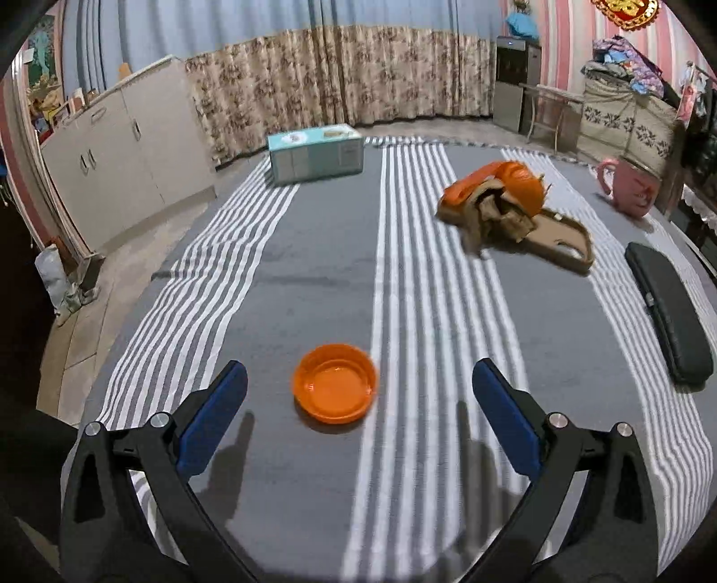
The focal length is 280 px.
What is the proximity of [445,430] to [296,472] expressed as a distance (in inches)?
2.79

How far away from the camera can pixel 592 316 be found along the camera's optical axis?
142mm

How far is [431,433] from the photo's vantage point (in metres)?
0.111

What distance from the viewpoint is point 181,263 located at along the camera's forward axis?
0.205 m

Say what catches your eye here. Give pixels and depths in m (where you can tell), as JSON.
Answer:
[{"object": "pink mug", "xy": [630, 188]}, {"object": "black case", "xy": [670, 309]}, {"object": "orange plastic lid", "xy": [334, 382], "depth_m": 0.130}, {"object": "teal tissue box", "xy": [316, 154], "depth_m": 0.282}, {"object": "grey striped cloth", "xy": [313, 251], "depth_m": 0.207}]

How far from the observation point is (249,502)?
0.089 m

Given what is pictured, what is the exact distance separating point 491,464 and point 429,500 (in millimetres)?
32

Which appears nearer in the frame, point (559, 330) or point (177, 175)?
point (559, 330)

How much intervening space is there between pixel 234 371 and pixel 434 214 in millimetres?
203

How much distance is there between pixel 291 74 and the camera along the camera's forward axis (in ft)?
5.181

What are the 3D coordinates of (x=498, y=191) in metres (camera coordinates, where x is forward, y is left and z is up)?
(0.179, -0.104, 0.070)

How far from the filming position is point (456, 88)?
2.082 metres

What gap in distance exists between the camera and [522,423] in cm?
6.5

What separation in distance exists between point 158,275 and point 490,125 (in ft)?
9.867

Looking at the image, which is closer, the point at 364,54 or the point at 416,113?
the point at 364,54

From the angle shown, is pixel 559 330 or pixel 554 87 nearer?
pixel 559 330

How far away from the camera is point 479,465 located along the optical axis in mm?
96

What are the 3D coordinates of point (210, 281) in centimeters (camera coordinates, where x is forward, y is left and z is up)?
(19.0, 11.3, 0.3)
